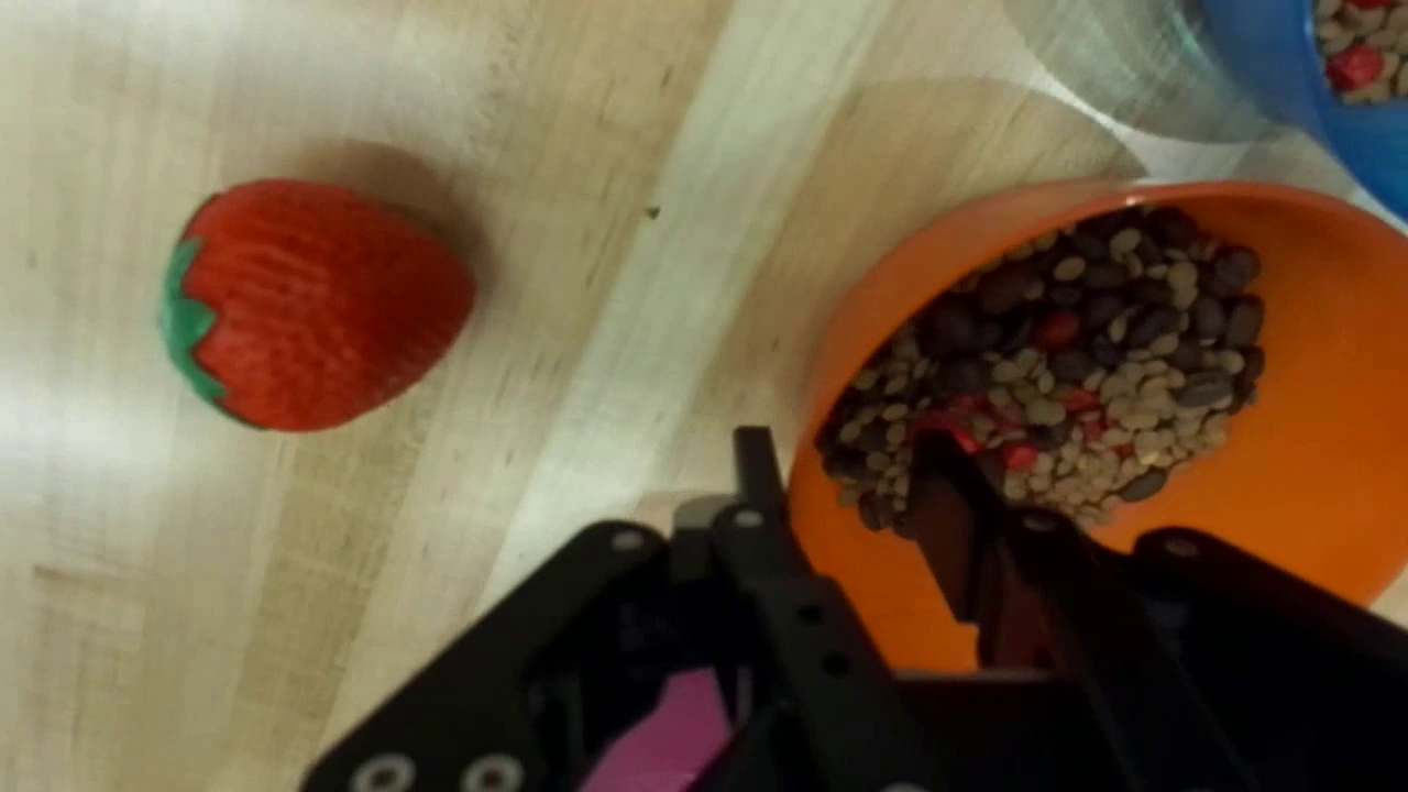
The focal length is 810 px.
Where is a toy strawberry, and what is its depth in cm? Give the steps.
Pixel: (319, 308)
Endpoints: (244, 423), (368, 197)
Size in pixels = √((368 - 244)² + (423 - 197)²) = 258 px
Physical size ≈ 4.5 cm
Distance from the camera = focal length · physical size / size in pixels = 810 · 4.5 / 258 = 14.1 cm
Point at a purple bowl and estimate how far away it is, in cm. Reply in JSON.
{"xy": [666, 736], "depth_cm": 18.5}
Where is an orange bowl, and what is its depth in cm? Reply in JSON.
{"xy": [1330, 374], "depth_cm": 16.8}
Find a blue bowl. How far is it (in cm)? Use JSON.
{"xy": [1265, 77], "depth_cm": 13.1}
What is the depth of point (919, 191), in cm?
16.6
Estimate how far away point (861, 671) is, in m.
0.086
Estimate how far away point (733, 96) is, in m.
0.155
